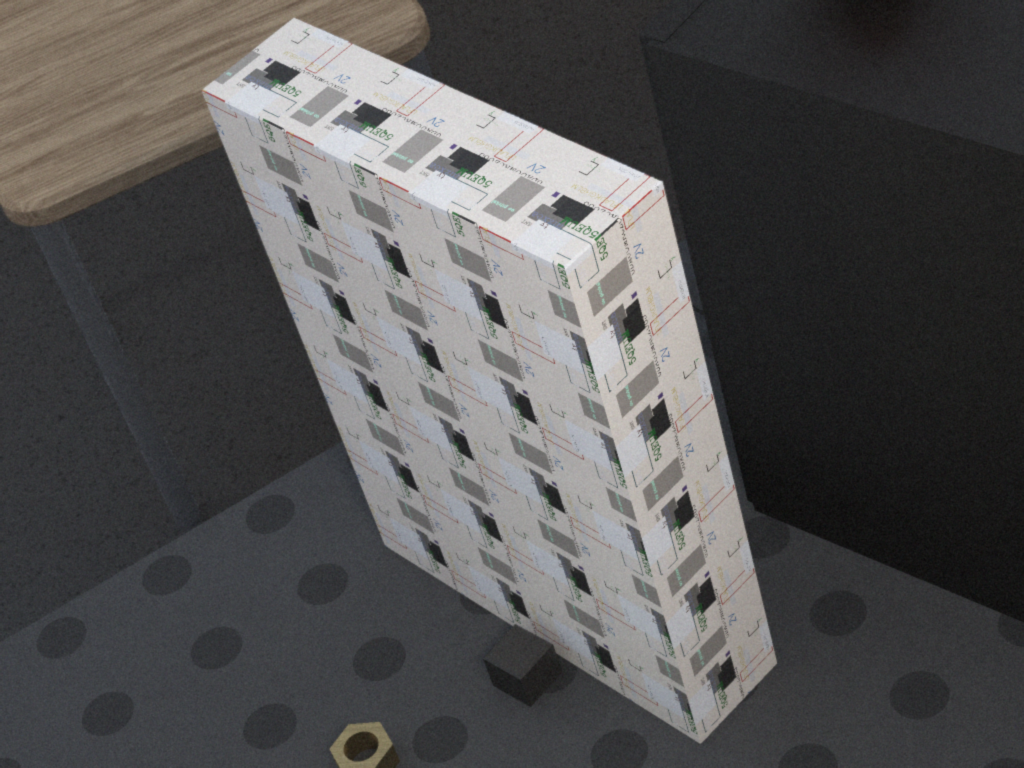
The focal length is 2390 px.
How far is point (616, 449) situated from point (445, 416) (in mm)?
120

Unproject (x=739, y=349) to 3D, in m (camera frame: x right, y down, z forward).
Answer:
(0.100, -0.015, 1.049)

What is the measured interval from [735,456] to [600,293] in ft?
1.023

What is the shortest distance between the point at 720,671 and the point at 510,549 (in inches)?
4.21

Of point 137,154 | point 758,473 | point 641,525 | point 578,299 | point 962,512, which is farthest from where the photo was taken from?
point 137,154

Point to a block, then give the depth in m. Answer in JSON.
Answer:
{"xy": [522, 665], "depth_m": 1.073}

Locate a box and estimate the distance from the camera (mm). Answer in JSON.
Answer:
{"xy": [506, 364], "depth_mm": 936}

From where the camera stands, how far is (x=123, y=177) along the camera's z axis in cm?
221.7

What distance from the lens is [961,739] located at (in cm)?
102.2

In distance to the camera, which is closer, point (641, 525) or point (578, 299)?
point (578, 299)

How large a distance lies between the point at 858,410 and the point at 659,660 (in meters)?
0.137

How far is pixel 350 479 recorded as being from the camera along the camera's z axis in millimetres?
1211

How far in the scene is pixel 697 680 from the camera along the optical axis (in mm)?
1026

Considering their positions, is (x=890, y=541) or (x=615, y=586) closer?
(x=615, y=586)

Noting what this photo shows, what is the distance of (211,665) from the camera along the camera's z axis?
1146mm

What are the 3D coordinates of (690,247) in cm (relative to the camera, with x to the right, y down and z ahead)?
(7.7, -5.9, 102.5)

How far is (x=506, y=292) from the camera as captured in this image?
89.4 cm

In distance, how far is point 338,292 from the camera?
100.8cm

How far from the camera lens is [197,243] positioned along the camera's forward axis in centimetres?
284.5
